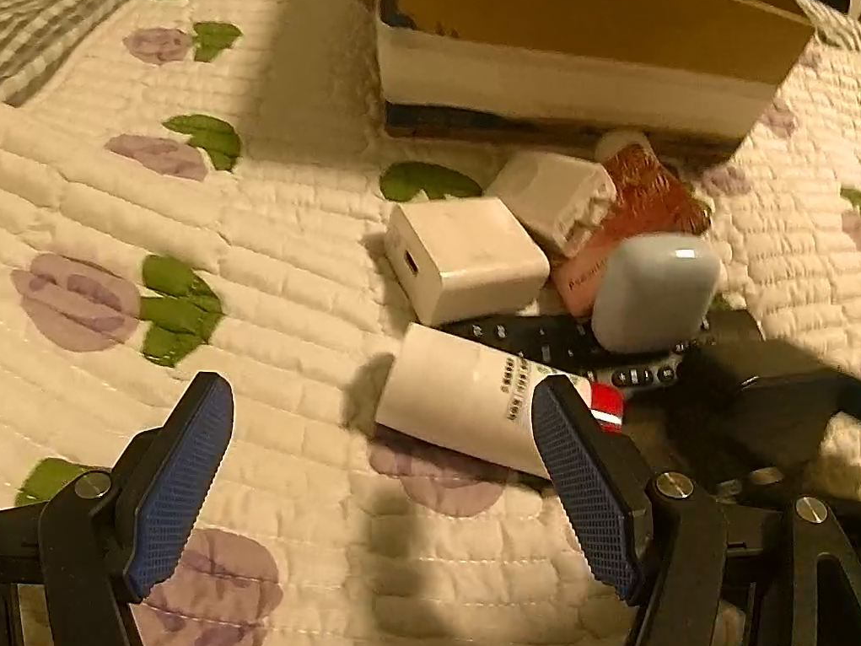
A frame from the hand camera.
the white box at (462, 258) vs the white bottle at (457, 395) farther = white box
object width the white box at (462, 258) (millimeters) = 58
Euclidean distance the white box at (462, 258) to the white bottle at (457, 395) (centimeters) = 6
